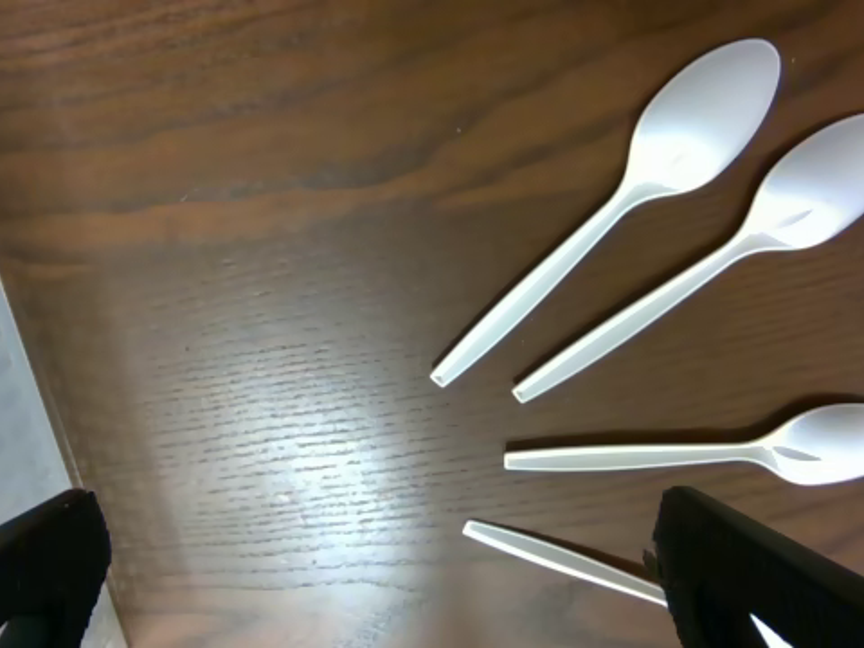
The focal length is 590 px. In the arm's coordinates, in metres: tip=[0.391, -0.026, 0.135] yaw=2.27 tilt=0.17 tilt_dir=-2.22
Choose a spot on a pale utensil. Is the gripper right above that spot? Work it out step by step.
Pale utensil: pixel (839, 441)
Spot straight below the gripper: (384, 313)
Error right in the image: about 0.187 m
Error up in the image: about -0.051 m
Image right, in the arm's axes = (cos(yaw), sin(yaw)) = (cos(2.27), sin(2.27)) = (-0.644, 0.765)
Image up, in the arm's axes = (-sin(yaw), cos(yaw)) = (-0.765, -0.644)
Move = error right * image right + error up * image up = 0.187 * (-0.644, 0.765) + (-0.051) * (-0.765, -0.644) = (-0.081, 0.176) m
Target = tip + move = (0.391, -0.026) + (-0.081, 0.176) = (0.310, 0.150) m
Length of the move = sqrt((-0.081)^2 + 0.176^2) = 0.194 m
Lined up (within 0.02 m)? 0.194 >= 0.02, so no
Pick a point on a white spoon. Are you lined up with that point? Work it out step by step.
White spoon: pixel (701, 119)
Spot straight below the gripper: (384, 313)
Error right in the image: about 0.111 m
Error up in the image: about 0.074 m
Image right, in the arm's axes = (cos(yaw), sin(yaw)) = (cos(2.27), sin(2.27)) = (-0.644, 0.765)
Image up, in the arm's axes = (-sin(yaw), cos(yaw)) = (-0.765, -0.644)
Move = error right * image right + error up * image up = 0.111 * (-0.644, 0.765) + 0.074 * (-0.765, -0.644) = (-0.128, 0.037) m
Target = tip + move = (0.391, -0.026) + (-0.128, 0.037) = (0.263, 0.011) m
Length of the move = sqrt((-0.128)^2 + 0.037^2) = 0.133 m
Lined up (within 0.02 m)? 0.133 >= 0.02, so no
